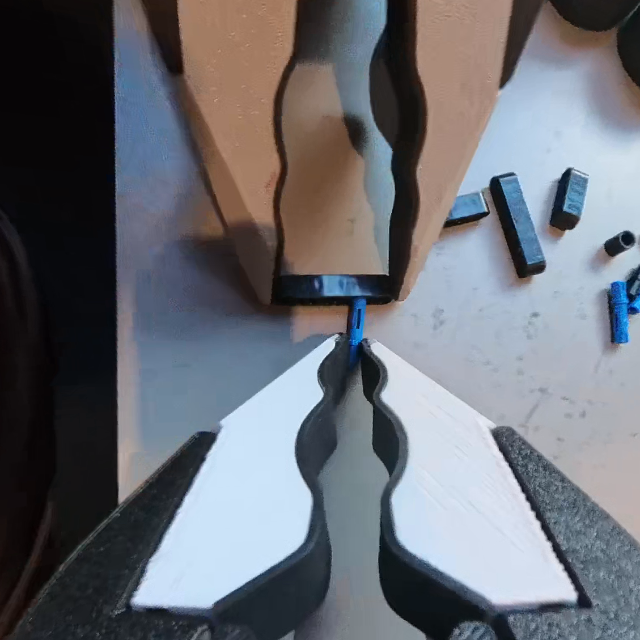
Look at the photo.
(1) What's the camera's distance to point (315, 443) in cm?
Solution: 9.7
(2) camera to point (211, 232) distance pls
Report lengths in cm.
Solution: 16.0
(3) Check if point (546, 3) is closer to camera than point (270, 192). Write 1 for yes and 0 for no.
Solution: 0
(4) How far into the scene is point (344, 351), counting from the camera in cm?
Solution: 13.6
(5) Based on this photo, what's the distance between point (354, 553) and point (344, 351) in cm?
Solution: 6.6
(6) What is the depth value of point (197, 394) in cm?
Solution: 14.5
